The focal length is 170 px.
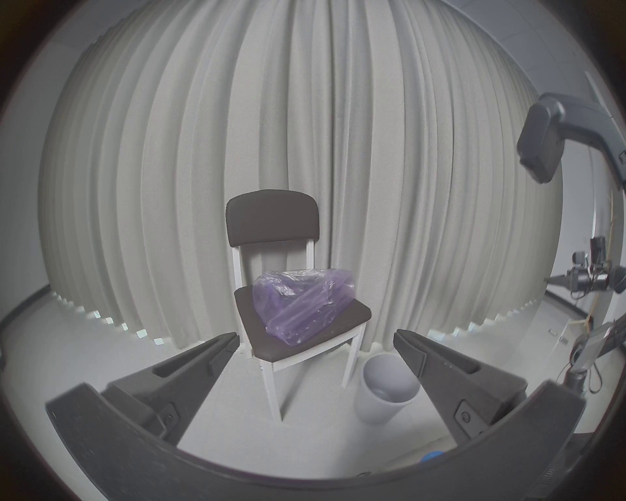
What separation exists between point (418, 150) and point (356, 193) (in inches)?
13.75

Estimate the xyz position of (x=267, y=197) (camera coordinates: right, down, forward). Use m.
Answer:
(-0.169, -0.206, 0.613)

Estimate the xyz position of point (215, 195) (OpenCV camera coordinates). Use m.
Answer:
(-0.385, -0.222, 0.601)

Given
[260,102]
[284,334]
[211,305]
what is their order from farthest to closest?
[211,305] > [260,102] > [284,334]

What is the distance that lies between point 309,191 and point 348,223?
24.5 cm

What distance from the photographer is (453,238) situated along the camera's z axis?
0.705 meters

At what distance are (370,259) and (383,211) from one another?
215 mm

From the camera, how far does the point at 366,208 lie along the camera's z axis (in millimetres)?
675

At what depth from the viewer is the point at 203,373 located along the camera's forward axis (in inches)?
2.25

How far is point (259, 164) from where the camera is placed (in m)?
0.612

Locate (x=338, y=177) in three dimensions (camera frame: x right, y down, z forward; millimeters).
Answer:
(103, -283, 613)

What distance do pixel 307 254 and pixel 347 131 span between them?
1.803 feet

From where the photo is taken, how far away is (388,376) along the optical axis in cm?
57.9

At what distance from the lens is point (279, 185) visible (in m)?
0.683

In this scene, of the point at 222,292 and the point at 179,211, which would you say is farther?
the point at 222,292

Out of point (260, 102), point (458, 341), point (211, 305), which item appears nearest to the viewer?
point (260, 102)

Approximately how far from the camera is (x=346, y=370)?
607 millimetres

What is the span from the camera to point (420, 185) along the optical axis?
0.602 m

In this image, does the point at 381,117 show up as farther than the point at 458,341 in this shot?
No

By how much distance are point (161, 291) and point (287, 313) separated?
706 millimetres

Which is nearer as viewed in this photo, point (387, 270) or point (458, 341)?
point (387, 270)

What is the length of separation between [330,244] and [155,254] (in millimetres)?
785

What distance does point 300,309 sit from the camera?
15.87 inches
